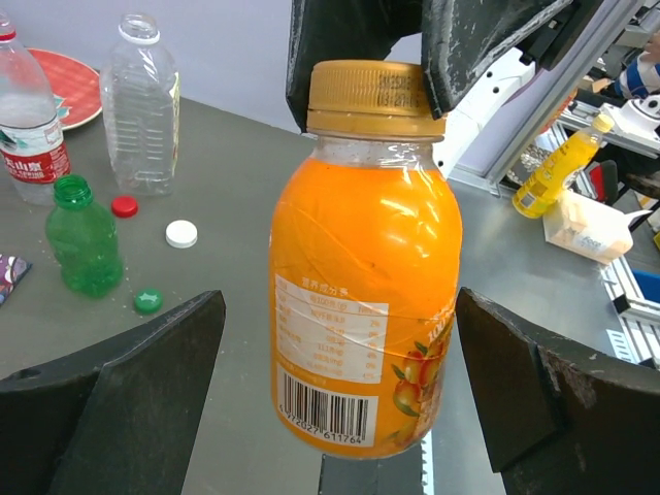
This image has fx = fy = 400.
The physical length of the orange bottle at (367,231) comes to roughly 0.107 m.
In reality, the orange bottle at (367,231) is 0.054 m wide.
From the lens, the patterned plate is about 0.653 m away.
